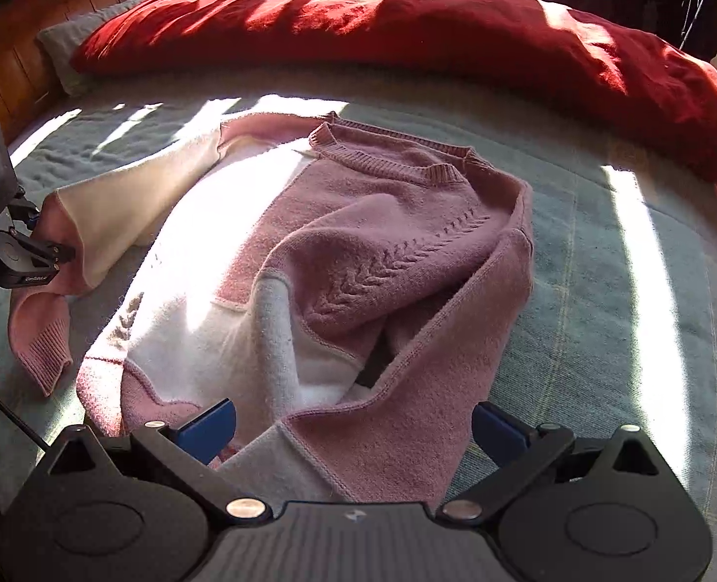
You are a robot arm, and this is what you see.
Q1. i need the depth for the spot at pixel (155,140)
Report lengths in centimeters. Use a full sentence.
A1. The spot at pixel (155,140) appears at a camera distance of 47.9 cm.

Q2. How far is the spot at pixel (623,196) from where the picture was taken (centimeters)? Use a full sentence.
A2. The z-distance from the camera to the spot at pixel (623,196) is 34.8 cm.

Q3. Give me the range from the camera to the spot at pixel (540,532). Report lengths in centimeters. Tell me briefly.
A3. The depth of the spot at pixel (540,532) is 4.4 cm.

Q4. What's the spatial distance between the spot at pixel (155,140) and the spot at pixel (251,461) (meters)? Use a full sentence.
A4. The direct distance between the spot at pixel (155,140) and the spot at pixel (251,461) works out to 0.534 m.

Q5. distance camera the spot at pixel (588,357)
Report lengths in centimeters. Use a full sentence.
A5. The distance from the camera to the spot at pixel (588,357) is 23.6 cm.

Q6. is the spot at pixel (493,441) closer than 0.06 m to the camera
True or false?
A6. false

